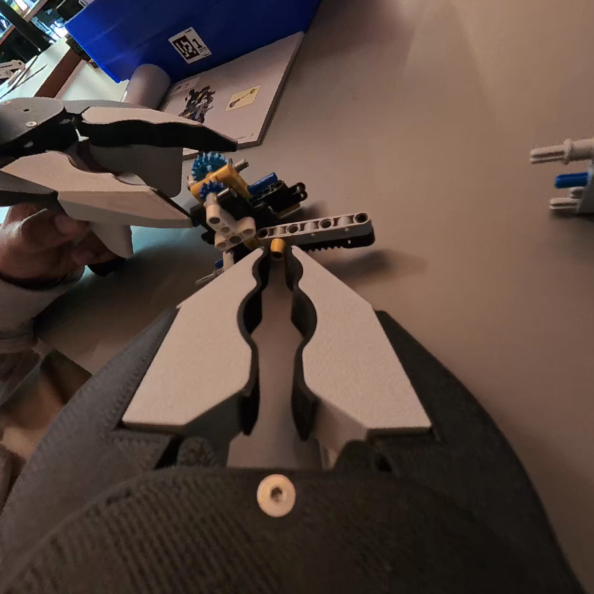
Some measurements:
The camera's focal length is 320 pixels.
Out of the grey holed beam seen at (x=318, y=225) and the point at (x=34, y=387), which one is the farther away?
point at (x=34, y=387)
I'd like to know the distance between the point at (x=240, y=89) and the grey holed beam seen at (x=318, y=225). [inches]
8.6
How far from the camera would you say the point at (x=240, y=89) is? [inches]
11.1
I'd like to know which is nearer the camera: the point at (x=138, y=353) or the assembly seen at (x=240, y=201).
point at (x=138, y=353)
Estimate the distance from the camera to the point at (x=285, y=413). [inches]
5.9
